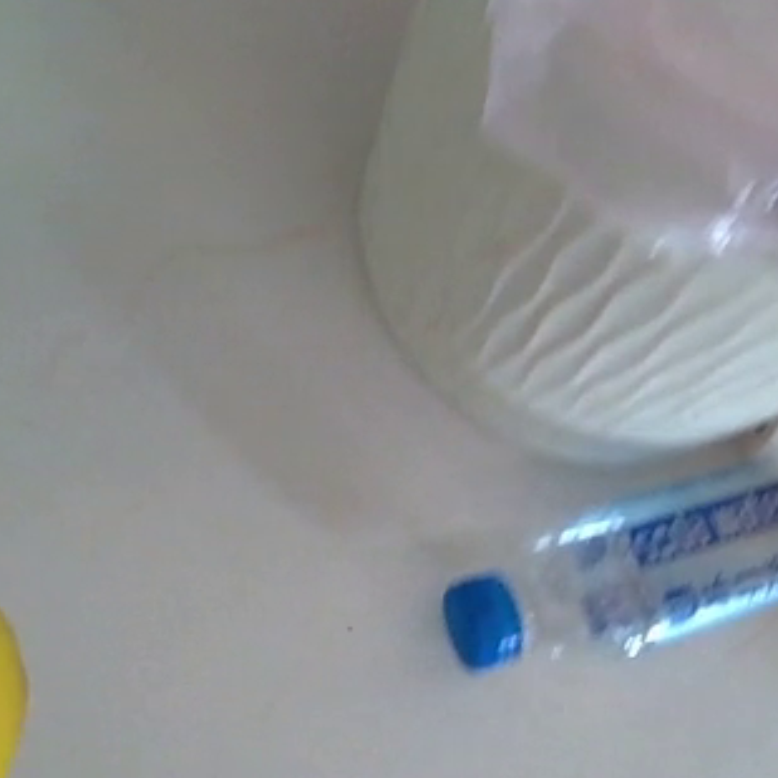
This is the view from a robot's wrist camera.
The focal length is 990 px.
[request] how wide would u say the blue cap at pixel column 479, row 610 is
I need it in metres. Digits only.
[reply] 0.026
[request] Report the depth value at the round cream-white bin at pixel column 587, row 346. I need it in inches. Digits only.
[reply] 12.4
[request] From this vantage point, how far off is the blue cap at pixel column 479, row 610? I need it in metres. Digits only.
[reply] 0.345
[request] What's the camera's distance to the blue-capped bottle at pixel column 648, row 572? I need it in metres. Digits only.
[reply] 0.359
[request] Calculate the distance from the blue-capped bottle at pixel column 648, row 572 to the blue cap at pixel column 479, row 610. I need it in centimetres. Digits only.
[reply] 6.3
